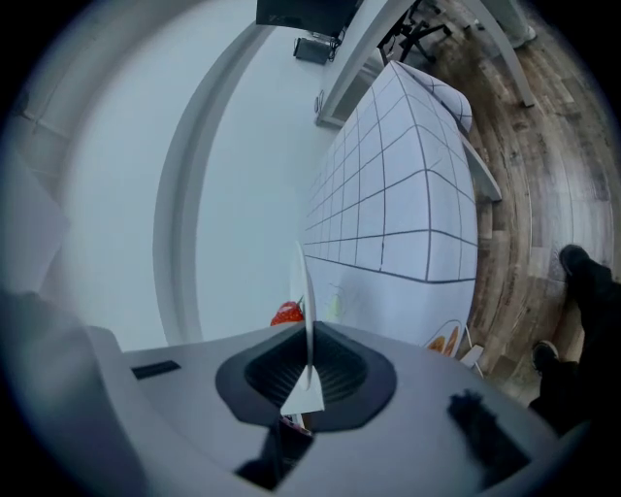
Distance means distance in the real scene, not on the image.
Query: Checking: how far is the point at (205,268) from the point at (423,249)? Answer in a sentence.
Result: As the crow flies, the point at (205,268) to the point at (423,249) is 84.3 cm.
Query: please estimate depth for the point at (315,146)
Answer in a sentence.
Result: From the lens, the point at (315,146) is about 73.8 cm away.
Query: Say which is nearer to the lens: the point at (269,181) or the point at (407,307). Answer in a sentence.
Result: In the comparison between the point at (269,181) and the point at (407,307), the closer to the camera is the point at (407,307).
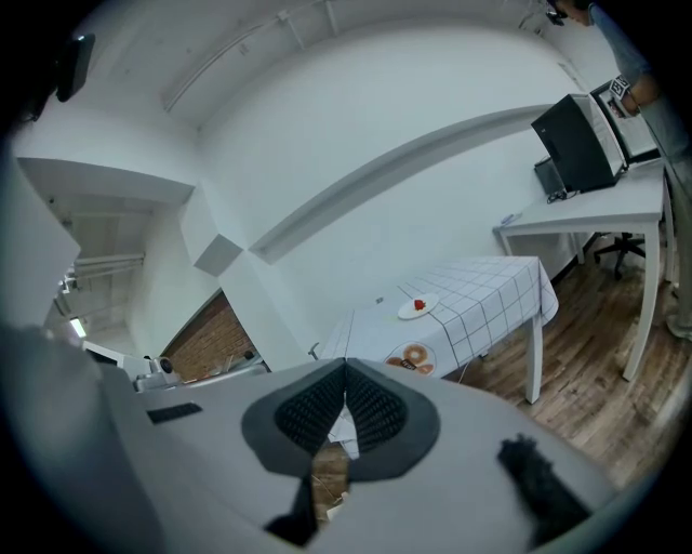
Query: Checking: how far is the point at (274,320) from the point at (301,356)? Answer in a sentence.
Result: As the crow flies, the point at (274,320) to the point at (301,356) is 30.8 cm.
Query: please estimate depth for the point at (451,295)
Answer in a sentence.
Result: From the lens, the point at (451,295) is about 46.6 cm away.
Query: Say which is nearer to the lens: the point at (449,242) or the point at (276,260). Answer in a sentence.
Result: In the comparison between the point at (449,242) and the point at (276,260), the closer to the camera is the point at (449,242).
